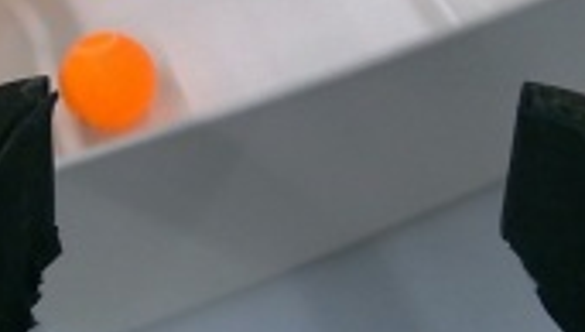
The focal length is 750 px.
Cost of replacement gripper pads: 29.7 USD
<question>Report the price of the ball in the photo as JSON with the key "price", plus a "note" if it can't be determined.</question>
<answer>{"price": null, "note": "The price can't be told from the photo."}</answer>
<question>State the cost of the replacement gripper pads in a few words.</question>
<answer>29.7 USD</answer>
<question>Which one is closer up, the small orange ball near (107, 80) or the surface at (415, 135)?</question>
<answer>the surface at (415, 135)</answer>
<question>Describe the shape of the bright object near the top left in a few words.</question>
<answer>Round, like a sphere.</answer>
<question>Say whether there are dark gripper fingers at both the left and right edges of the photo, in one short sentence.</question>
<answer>Yes, there is a dark finger at each side edge.</answer>
